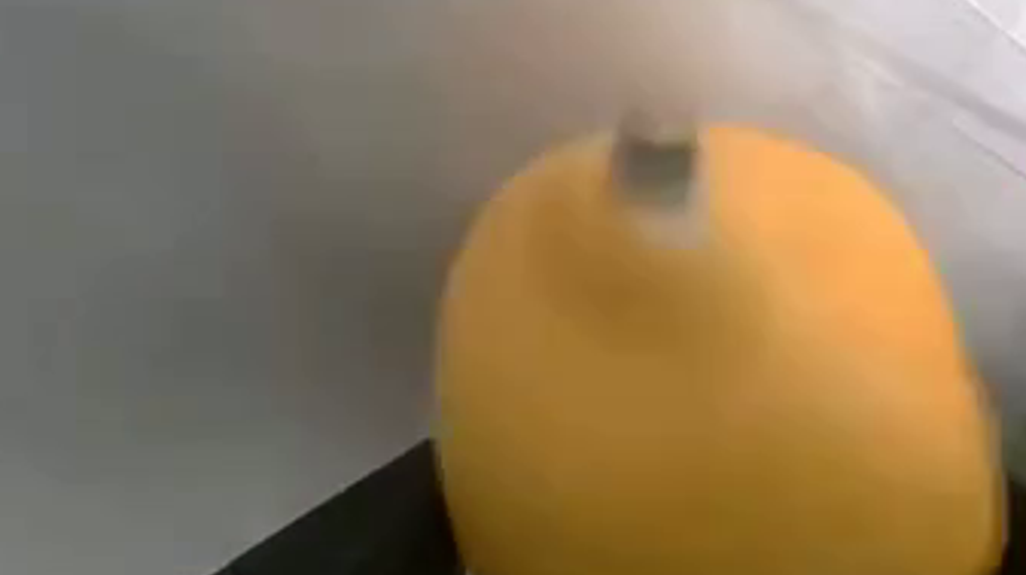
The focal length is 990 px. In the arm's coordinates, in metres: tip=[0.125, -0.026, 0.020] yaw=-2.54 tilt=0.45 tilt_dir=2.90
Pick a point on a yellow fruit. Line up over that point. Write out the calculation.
Yellow fruit: pixel (720, 433)
Where the gripper would land: (642, 335)
Gap right in the image ≈ -0.008 m, ignoring height (the point only appears right of the landing spot because of the viewpoint)
Gap up in the image ≈ 0.027 m, ignoring height (the point only appears below the landing spot because of the viewpoint)
Image right, in the arm's axes = (cos(yaw), sin(yaw)) = (cos(-2.54), sin(-2.54)) = (-0.824, -0.566)
Image up, in the arm's axes = (-sin(yaw), cos(yaw)) = (0.566, -0.824)
Move = gap right × image right + gap up × image up = -0.008 × (-0.824, -0.566) + 0.027 × (0.566, -0.824) = (0.022, -0.018) m
Goal = tip + move = (0.125, -0.026) + (0.022, -0.018) = (0.147, -0.044) m
Distance to move = √(0.022² + (-0.018)²) = 0.028 m
Lined up already (within 0.02 m)? 0.028 ≥ 0.02, so no
